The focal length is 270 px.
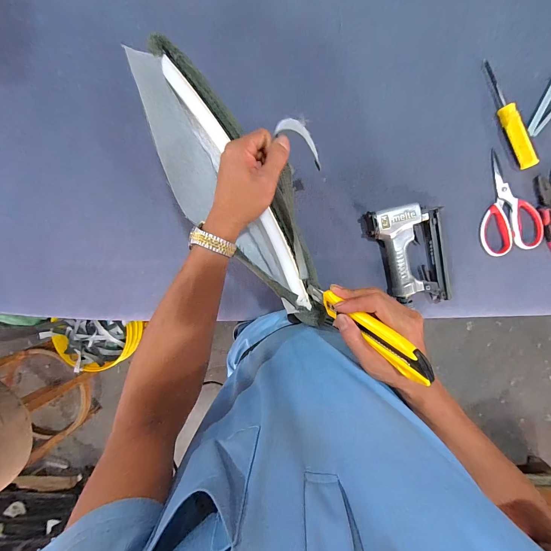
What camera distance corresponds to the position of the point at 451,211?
514 mm

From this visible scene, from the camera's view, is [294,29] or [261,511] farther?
[294,29]

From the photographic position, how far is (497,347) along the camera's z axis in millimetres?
1225

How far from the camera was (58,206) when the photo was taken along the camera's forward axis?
1.949 ft

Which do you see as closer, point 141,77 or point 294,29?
point 141,77

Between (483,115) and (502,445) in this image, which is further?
(502,445)

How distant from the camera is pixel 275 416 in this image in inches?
9.82

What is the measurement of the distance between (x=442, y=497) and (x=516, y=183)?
1.820ft

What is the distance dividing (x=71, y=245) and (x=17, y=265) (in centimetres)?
15.5

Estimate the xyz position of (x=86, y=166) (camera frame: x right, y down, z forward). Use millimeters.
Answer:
(-399, -229, 571)

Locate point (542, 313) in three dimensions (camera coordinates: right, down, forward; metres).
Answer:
(0.514, 0.073, 0.520)

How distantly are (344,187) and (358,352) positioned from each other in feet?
1.154

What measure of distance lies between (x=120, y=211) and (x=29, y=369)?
1.634 m

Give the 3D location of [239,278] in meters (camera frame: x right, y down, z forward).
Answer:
(-0.077, 0.007, 0.573)

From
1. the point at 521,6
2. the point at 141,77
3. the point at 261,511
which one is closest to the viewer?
the point at 261,511

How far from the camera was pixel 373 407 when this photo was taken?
0.853ft

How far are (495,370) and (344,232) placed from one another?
1.230 metres

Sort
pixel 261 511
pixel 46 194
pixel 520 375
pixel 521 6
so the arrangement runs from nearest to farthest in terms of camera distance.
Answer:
pixel 261 511 < pixel 521 6 < pixel 46 194 < pixel 520 375

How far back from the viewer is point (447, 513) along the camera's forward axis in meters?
0.172

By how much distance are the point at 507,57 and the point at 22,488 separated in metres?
2.674

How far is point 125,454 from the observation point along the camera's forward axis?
9.38 inches

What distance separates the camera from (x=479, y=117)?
0.494m

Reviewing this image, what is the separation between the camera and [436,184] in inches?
20.12
